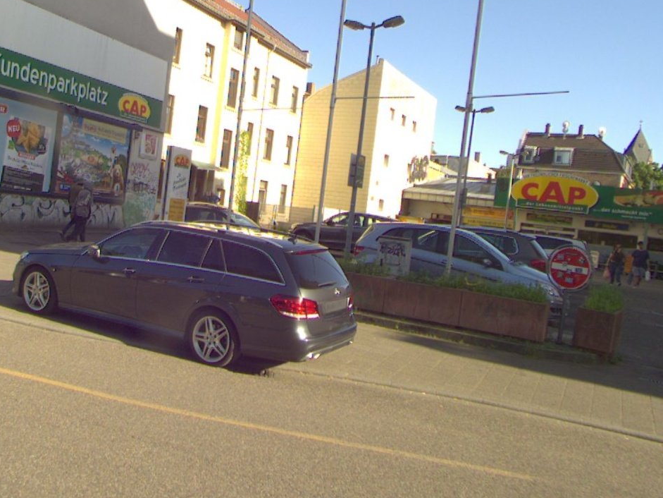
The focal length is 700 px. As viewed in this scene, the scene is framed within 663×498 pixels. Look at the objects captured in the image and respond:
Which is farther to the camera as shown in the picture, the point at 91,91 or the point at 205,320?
the point at 91,91

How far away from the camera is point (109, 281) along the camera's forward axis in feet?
27.6

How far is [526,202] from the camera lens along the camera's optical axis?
5186cm

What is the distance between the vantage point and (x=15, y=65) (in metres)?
19.3

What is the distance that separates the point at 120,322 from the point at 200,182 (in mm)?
31985

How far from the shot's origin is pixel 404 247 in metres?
13.5

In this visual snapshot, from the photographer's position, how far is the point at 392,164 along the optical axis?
52.5 meters

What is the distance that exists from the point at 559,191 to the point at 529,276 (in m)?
39.4

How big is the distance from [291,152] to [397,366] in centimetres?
4183

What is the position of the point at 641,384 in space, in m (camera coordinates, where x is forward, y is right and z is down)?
(9.94, 3.95, 1.67)

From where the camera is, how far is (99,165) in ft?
76.5

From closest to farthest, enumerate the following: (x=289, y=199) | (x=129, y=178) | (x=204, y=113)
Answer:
(x=129, y=178), (x=204, y=113), (x=289, y=199)

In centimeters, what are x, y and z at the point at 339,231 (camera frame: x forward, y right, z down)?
(2532, 22, -60)

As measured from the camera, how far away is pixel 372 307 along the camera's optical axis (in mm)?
11803

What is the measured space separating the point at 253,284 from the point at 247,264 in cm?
39

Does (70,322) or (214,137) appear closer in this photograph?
(70,322)

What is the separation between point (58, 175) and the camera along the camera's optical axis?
21.4 meters

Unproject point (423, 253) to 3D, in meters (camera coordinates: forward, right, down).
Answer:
(14.28, 1.75, 0.08)

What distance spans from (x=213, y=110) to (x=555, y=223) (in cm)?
2741

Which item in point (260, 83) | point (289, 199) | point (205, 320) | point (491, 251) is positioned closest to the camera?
point (205, 320)

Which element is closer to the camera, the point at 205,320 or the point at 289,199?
the point at 205,320

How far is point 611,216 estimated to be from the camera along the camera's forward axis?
50.2m

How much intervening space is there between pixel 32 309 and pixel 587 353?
26.0 feet
